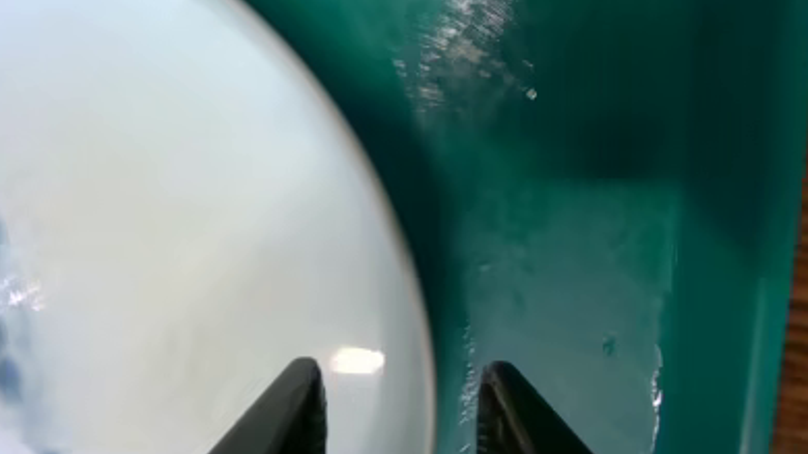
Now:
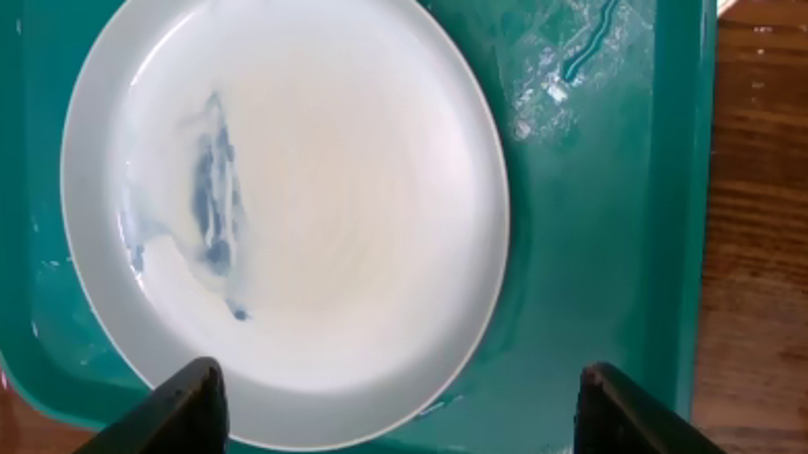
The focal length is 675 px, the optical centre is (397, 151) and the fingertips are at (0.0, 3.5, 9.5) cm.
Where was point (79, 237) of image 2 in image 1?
out of view
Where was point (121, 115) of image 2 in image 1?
out of view
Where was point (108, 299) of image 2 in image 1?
out of view
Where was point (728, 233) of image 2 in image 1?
[801, 369]
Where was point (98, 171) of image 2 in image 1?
out of view
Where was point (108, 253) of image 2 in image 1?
out of view
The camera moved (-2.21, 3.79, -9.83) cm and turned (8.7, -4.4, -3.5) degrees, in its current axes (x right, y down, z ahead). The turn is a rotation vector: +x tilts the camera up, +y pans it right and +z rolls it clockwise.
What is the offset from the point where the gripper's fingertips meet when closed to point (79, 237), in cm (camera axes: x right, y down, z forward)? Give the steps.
Match in image 1: out of view, so can't triangulate
Estimated depth ~ 27.7 cm
Right of the camera ~ -13.2 cm
Down from the camera ~ 3.6 cm
Offset = (right, down, depth) - fingertips = (-13.2, 3.6, 27.7) - (0.0, 3.5, 9.5) = (-13.2, 0.1, 18.2) cm
Between the fingers? no
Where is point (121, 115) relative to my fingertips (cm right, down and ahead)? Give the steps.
Match in image 1: out of view, so can't triangulate
Estimated depth ~ 27.6 cm
Right of the camera = (x - centre x) * depth / focal length = (121 - 397) * 27.6 / 675 = -11.3 cm
Down from the camera = (y - centre y) * depth / focal length = (115 - 151) * 27.6 / 675 = -1.5 cm
Offset = (right, down, depth) - fingertips = (-11.3, -1.5, 27.6) - (0.0, 3.5, 9.5) = (-11.3, -5.0, 18.1) cm
Between the fingers? no
